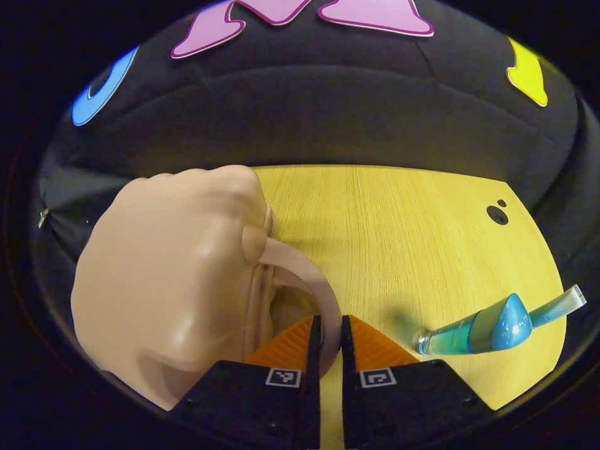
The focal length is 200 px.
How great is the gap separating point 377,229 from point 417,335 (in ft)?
0.656

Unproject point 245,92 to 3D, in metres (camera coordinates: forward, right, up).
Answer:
(0.247, -0.097, 0.239)

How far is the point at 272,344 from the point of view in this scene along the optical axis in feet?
0.324

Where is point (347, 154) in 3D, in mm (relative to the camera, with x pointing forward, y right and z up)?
(370, 92, 161)

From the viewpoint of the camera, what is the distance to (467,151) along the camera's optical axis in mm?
281

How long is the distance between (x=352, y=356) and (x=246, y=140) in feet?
1.318

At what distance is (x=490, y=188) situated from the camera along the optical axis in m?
0.321

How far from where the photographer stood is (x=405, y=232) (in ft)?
0.978

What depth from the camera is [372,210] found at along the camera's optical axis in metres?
0.337

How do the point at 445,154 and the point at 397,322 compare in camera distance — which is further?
the point at 445,154

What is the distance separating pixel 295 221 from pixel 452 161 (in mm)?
372

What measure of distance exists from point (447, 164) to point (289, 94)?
36.5 centimetres

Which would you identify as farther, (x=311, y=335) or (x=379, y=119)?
(x=379, y=119)

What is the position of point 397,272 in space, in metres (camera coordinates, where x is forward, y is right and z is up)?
(0.257, 0.140, -0.079)

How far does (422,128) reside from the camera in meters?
0.268

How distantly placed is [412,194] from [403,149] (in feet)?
0.345

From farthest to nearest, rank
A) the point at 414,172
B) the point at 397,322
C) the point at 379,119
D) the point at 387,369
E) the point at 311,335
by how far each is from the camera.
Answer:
the point at 414,172 → the point at 379,119 → the point at 397,322 → the point at 311,335 → the point at 387,369

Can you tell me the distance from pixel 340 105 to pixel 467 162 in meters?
0.320

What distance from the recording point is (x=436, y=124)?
0.250 m

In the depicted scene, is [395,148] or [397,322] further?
[395,148]

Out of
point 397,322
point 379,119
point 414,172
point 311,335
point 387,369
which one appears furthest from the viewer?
point 414,172

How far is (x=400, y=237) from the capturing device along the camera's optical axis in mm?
295

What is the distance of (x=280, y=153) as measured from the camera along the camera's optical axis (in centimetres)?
38.4
